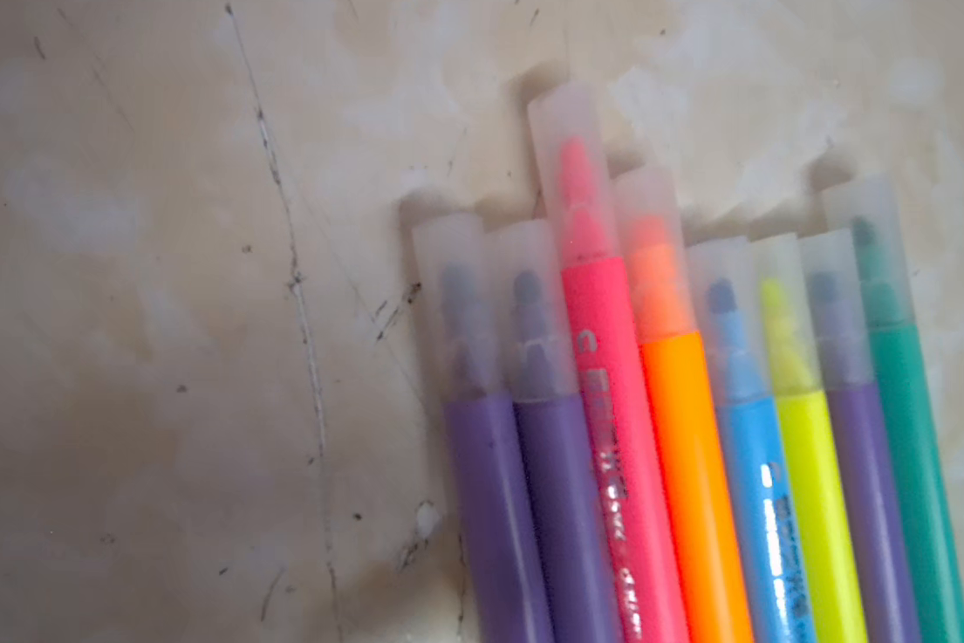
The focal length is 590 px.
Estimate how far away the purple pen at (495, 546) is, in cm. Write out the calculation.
Real size ≈ 1.5 cm
Edges: (464, 552), (536, 539)
Apparent size = √((536 − 464)² + (552 − 539)²) = 73 px
Depth = focal length × real size / apparent size = 590 × 1.5 / 73 = 12.1 cm
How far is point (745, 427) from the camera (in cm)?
13.6
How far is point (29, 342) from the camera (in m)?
0.113
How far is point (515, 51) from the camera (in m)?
0.136
